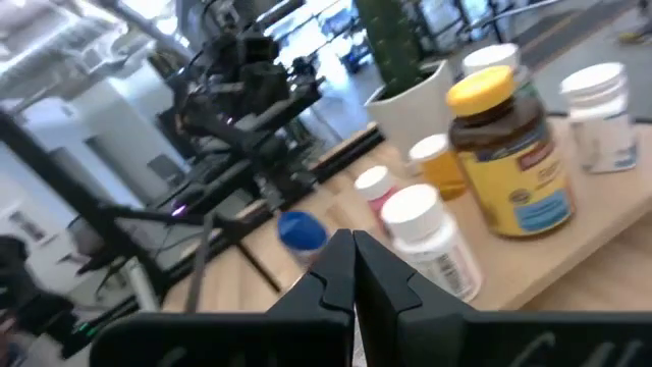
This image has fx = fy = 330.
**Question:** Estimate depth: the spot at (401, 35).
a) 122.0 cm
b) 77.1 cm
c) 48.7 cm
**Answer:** c)

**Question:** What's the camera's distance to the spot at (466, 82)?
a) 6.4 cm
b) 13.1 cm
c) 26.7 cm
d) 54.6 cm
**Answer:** c)

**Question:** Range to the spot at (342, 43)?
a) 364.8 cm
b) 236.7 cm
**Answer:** a)

